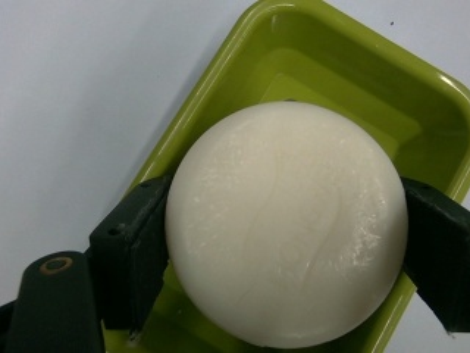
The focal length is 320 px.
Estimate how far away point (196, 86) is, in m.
0.11
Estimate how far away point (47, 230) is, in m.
0.13
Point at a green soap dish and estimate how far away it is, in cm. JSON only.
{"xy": [298, 53], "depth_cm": 12.6}
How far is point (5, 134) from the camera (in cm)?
13.6
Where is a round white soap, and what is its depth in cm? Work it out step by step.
Location: (288, 221)
Endpoints: (166, 225), (406, 225)
Apparent size = 406 - 166 = 240 px
Real size ≈ 6.0 cm
Distance = focal length * real size / apparent size = 320 * 6.0 / 240 = 8.0 cm
